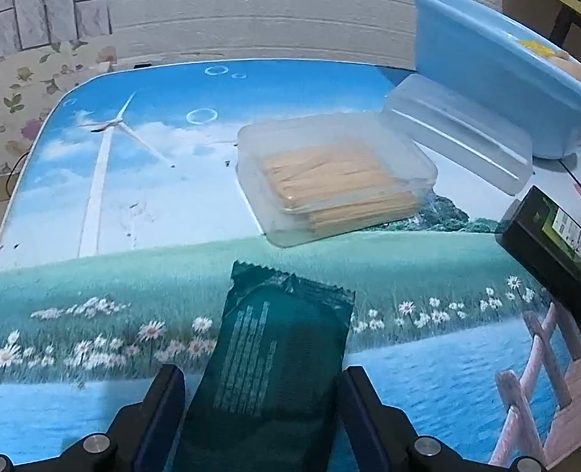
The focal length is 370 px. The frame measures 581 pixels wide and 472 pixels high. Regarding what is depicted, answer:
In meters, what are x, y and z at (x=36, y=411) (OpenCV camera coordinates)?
(-0.095, 0.064, 0.100)

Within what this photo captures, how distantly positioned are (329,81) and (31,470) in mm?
314

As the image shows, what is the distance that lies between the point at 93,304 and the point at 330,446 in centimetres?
10.9

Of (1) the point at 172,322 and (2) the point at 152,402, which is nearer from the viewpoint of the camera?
(2) the point at 152,402

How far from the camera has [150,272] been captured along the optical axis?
14.8 cm

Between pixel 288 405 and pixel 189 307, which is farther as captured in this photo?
pixel 189 307

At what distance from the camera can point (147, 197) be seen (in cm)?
17.7

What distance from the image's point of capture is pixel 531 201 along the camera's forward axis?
0.184 meters

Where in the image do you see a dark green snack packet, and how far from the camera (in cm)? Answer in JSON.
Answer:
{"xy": [270, 387], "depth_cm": 11.1}

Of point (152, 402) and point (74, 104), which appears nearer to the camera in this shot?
point (152, 402)

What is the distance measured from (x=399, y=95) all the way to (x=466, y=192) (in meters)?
0.078

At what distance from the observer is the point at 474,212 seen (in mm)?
203

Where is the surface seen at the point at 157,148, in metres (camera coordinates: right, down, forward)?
(-0.078, -0.054, 0.205)

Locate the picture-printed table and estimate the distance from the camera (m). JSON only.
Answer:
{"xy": [139, 179], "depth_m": 0.186}

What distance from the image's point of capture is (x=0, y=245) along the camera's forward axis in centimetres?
14.6

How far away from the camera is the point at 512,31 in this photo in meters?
0.334

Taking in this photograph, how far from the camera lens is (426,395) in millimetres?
126

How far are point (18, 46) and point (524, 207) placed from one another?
905 mm

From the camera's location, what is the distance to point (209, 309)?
0.140 meters

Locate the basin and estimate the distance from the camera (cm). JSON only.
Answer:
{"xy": [496, 54], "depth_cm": 20.5}
